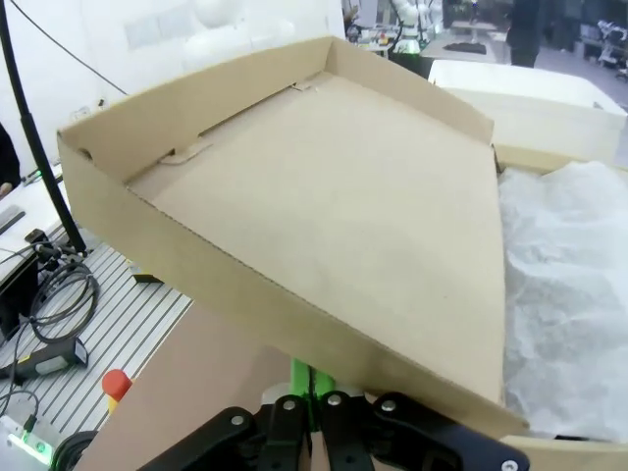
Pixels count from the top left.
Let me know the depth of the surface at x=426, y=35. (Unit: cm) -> 257.5 cm
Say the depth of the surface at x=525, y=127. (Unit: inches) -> 18.4 in
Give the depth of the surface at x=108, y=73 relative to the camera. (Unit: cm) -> 187.6 cm
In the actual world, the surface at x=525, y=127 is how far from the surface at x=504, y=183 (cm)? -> 22.5 cm
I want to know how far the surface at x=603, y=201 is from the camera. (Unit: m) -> 0.253 m
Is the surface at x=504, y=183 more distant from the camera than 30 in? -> Nope
